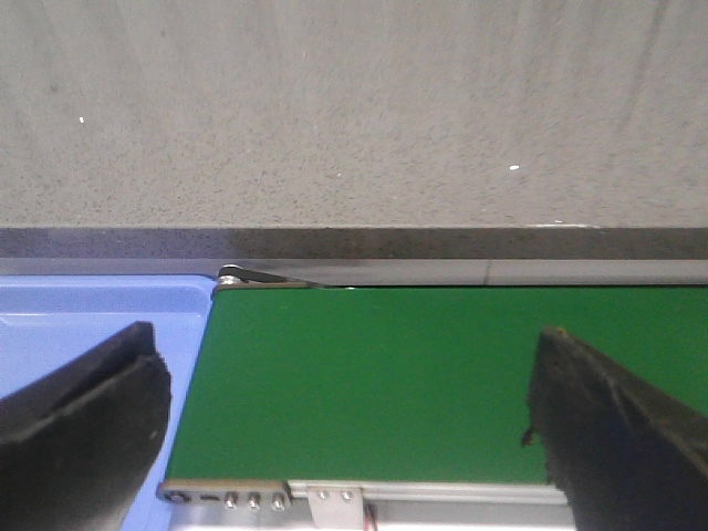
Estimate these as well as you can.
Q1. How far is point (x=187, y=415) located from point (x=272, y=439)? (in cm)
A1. 6.2 centimeters.

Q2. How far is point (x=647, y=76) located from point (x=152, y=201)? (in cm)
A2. 55.1 centimeters.

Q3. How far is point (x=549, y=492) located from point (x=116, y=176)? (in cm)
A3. 44.4 centimeters.

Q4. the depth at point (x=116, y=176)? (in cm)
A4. 51.7 centimeters.

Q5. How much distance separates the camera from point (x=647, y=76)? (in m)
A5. 0.620 meters.

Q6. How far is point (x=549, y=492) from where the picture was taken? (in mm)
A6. 323 millimeters.

